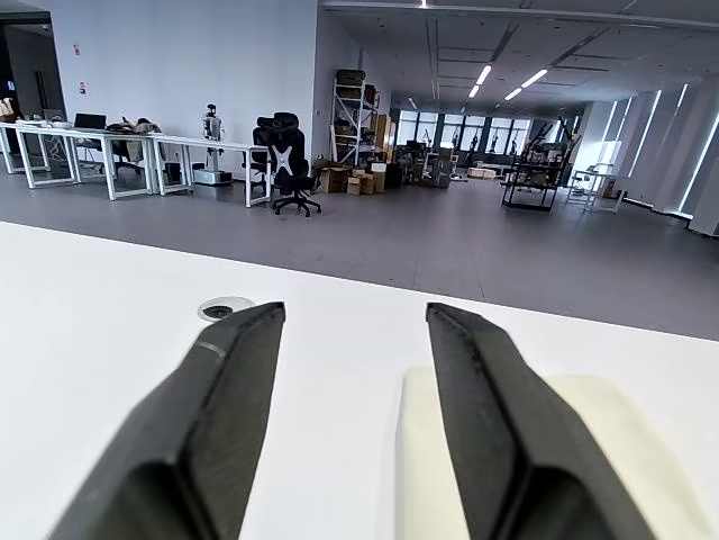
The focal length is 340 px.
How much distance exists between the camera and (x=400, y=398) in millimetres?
268

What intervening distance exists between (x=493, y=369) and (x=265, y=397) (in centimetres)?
5.4

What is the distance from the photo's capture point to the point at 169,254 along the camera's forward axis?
0.487 meters

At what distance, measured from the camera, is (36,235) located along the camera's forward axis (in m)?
0.515

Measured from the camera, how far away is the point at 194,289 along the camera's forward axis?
1.318 feet

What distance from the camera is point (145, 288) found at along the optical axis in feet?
1.300

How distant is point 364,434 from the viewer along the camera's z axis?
235 mm

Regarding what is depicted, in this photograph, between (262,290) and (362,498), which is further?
(262,290)

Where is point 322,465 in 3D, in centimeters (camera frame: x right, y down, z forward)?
(-2.2, 11.0, 21.2)

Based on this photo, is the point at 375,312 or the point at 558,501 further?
the point at 375,312

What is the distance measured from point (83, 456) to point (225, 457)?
0.212 metres

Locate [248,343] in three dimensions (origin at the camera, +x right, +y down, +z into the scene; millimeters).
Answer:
(-24, 12, 74)

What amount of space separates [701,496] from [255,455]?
0.958ft

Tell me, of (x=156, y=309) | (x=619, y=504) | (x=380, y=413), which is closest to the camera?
(x=619, y=504)

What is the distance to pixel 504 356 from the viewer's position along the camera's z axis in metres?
0.067

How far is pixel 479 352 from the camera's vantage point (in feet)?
0.222

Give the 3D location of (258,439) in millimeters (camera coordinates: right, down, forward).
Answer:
(-23, 35, 80)

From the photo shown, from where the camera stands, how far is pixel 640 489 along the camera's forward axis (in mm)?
215

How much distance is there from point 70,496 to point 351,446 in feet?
0.514

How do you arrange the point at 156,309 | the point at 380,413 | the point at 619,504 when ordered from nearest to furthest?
the point at 619,504, the point at 380,413, the point at 156,309

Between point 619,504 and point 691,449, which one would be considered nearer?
point 619,504

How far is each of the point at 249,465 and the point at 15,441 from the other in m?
0.238

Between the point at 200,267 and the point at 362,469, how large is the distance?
35.8 cm
